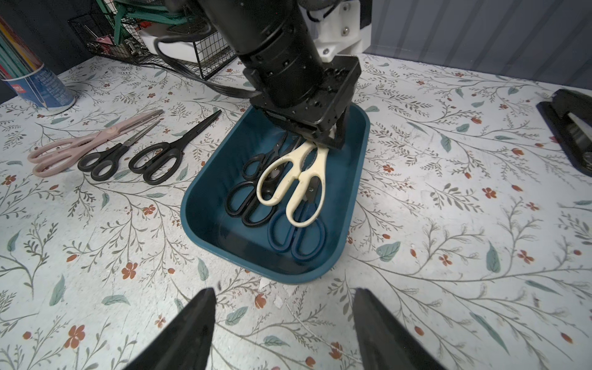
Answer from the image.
> Along the tool's pointing axis, how far past the tip is the blue-handled scissors at (x=307, y=208)? Measure in metres. Leave out the unit.
0.159
> So is the blue-handled scissors at (x=307, y=208) left of the fingers, or right of them?
right
